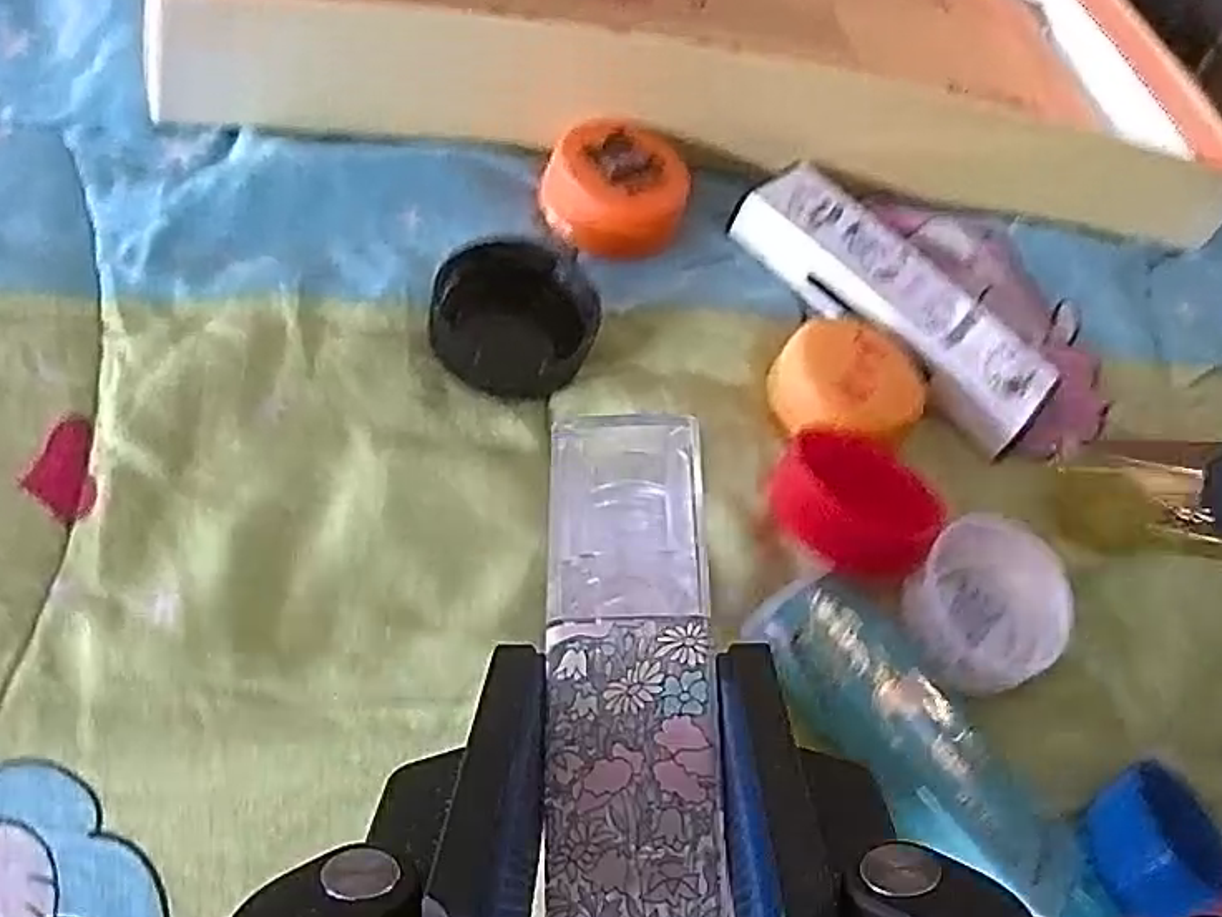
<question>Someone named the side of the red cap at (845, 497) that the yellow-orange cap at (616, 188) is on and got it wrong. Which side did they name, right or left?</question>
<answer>Right.</answer>
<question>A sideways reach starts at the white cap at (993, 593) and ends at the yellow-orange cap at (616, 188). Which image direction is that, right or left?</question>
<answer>Left.</answer>
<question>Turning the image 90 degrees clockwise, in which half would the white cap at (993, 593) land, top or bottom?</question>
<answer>Bottom.</answer>
